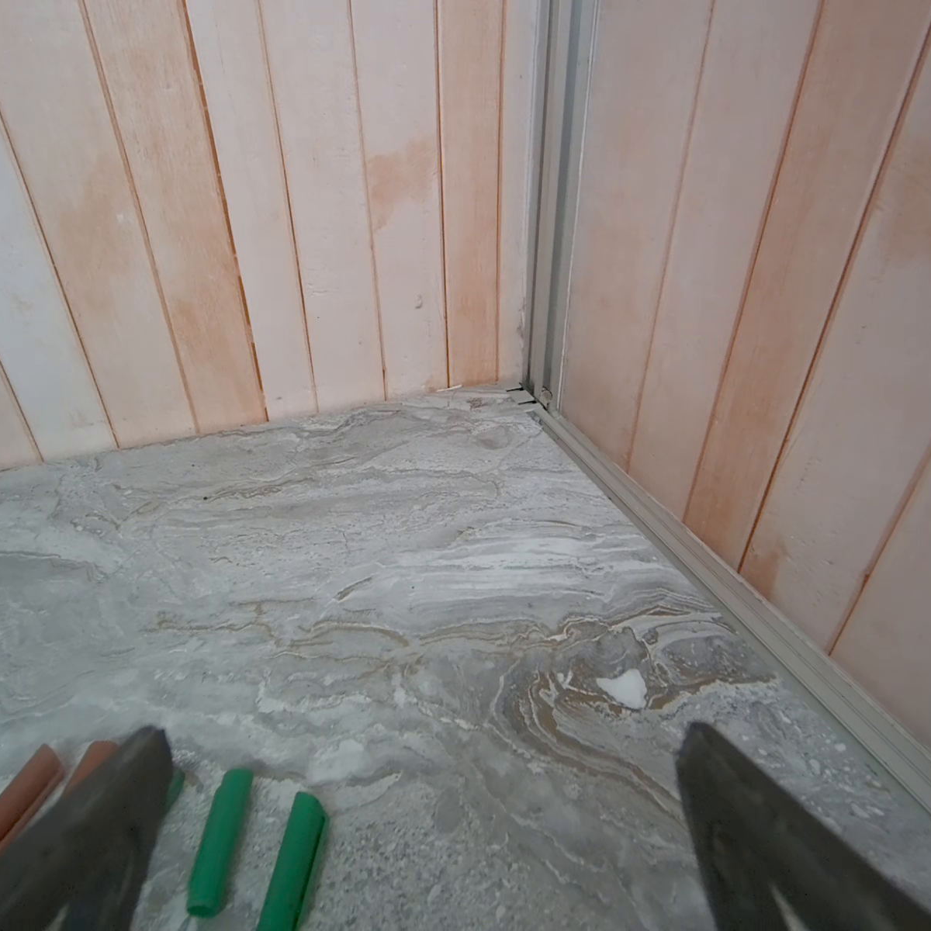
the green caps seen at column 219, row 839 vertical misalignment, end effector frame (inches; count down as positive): 4
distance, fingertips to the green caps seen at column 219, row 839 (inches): 6
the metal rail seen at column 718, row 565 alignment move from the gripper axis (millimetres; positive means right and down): 177, 108
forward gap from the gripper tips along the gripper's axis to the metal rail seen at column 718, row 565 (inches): 8
